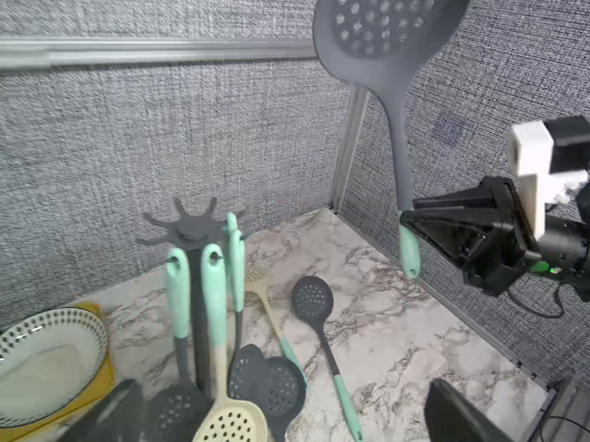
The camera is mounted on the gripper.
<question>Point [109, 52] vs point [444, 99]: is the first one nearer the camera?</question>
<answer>Yes.</answer>
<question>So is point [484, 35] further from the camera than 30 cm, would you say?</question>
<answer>Yes.</answer>
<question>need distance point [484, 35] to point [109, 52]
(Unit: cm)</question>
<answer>Just about 70 cm.</answer>
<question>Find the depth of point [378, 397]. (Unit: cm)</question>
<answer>Looks like 59 cm.</answer>
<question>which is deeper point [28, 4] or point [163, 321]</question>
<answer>Probably point [163, 321].</answer>
